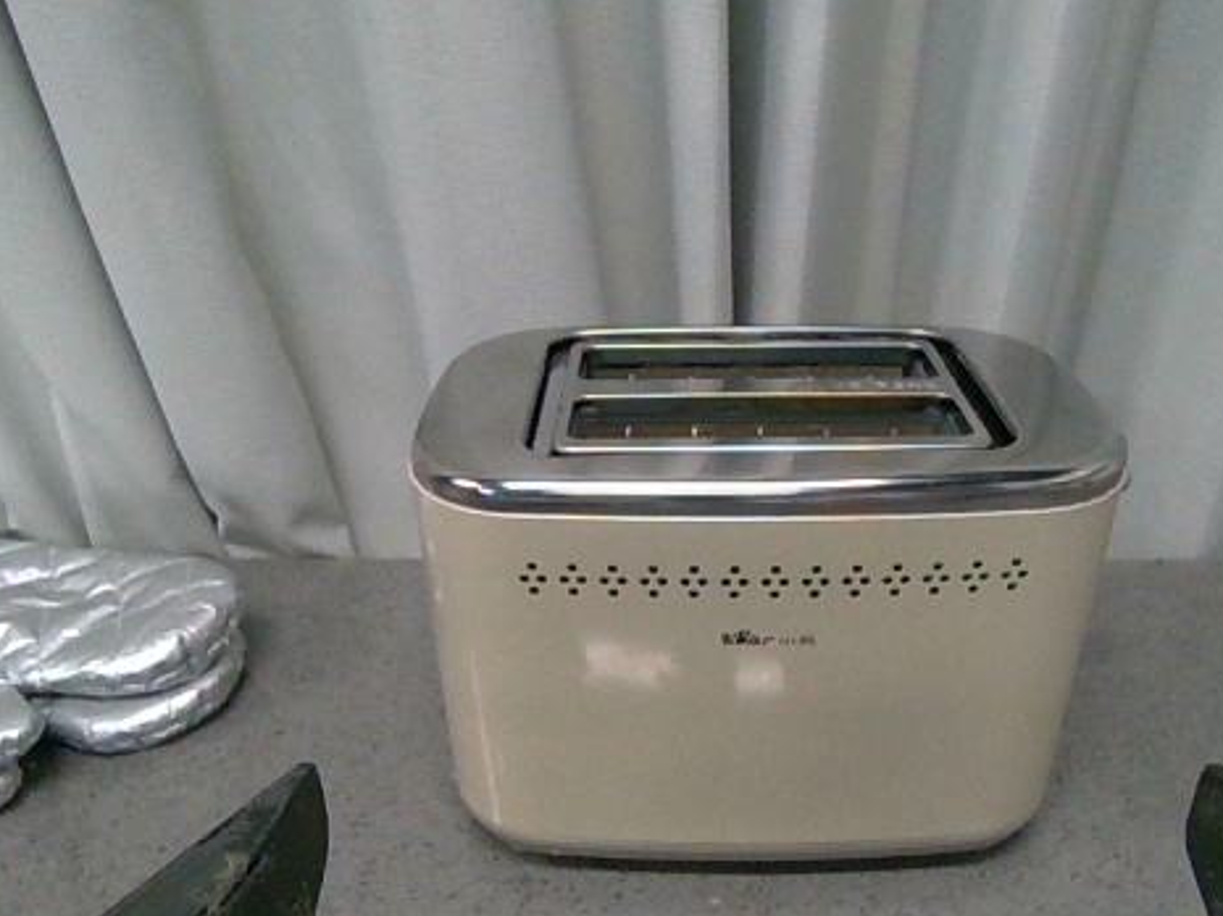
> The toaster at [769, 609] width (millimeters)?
229 mm.
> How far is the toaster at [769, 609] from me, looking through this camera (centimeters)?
34.9 cm.
